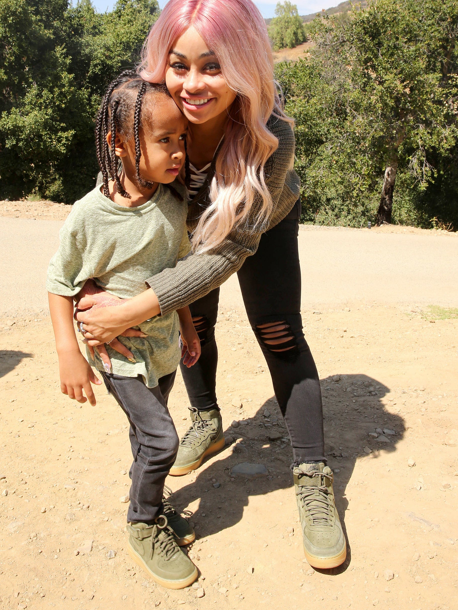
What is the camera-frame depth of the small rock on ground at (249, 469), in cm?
248.8
